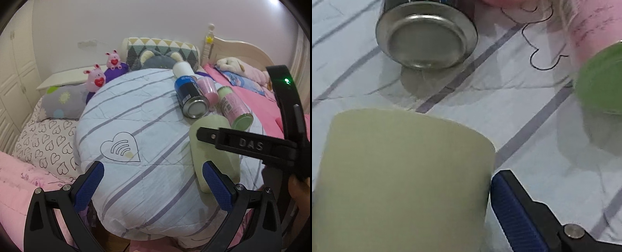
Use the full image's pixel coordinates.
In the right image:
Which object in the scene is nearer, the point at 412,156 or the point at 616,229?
the point at 412,156

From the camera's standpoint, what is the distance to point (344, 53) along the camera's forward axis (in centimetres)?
21.2

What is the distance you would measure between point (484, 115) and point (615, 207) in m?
0.093

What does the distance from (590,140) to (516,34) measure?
89 mm

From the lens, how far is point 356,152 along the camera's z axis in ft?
0.311

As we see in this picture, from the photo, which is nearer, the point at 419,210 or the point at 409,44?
the point at 419,210

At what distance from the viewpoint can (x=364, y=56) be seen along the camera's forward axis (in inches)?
8.11

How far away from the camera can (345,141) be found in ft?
0.324

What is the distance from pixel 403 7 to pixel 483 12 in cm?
8.2

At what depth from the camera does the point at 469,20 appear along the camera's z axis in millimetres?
158

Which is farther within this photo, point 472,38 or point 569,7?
point 472,38

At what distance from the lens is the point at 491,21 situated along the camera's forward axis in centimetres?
20.3

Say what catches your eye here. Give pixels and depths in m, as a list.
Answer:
- pale green cup (397,237): 0.088 m
- pink-labelled green can (617,12): 0.114 m
- blue-black can (429,3): 0.144 m

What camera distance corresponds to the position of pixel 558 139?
0.515 feet

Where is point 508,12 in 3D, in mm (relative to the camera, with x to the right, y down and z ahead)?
(34, -83, 204)

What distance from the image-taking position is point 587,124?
0.158 metres

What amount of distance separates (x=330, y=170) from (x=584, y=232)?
0.089 m

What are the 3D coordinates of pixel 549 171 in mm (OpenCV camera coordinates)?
(45, 25, 150)
